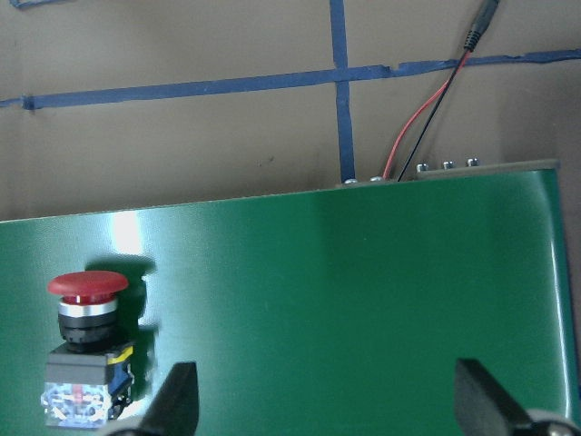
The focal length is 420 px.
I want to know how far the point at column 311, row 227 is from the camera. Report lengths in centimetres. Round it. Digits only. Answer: 24
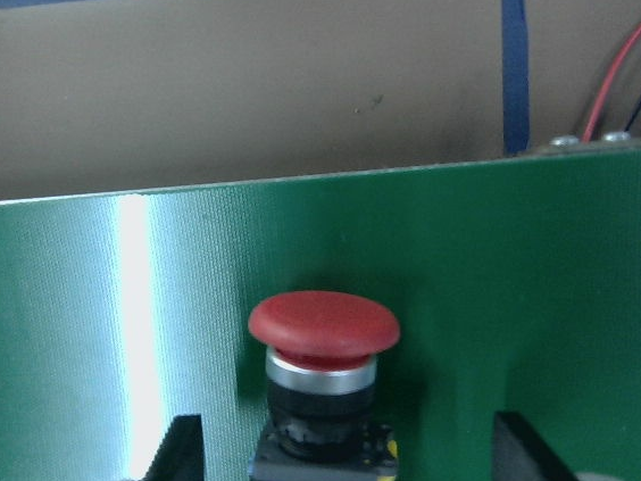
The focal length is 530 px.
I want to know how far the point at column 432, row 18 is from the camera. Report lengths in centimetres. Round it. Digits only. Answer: 22
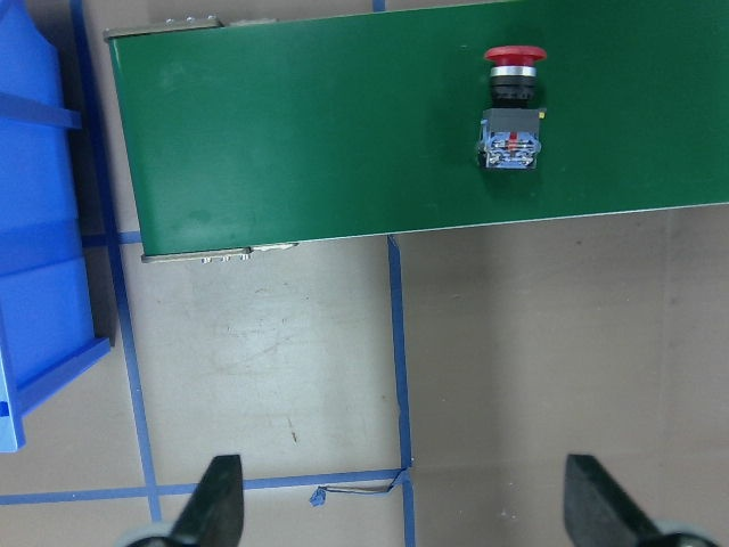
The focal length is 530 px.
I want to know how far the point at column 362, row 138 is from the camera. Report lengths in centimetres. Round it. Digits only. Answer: 37
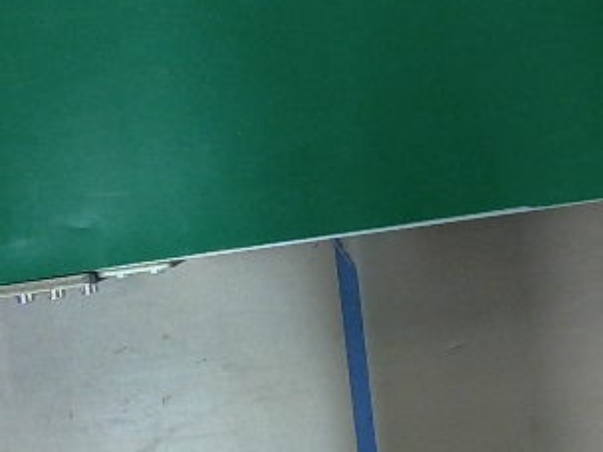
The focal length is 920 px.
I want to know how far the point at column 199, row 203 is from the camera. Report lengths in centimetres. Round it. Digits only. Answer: 40
